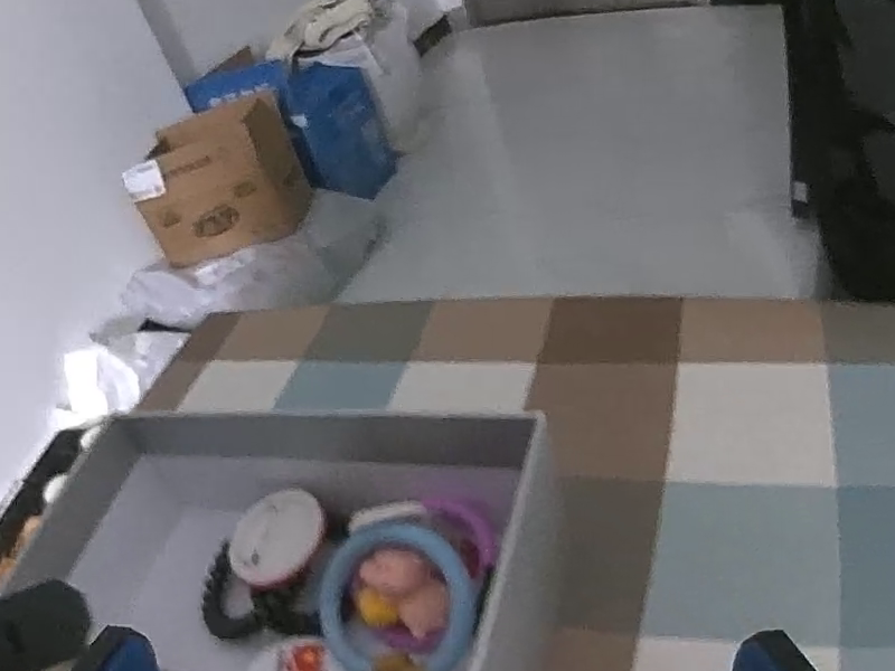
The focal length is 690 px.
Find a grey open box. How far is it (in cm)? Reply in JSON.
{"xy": [507, 662], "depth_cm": 16.7}
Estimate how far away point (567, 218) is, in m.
1.164
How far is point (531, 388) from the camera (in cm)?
29.4
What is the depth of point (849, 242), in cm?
43.1
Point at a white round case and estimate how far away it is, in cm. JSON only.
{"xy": [282, 538], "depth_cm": 24.2}
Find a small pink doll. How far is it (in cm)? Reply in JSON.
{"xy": [401, 584], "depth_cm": 21.3}
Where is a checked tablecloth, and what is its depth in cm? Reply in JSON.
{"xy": [743, 553], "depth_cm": 21.1}
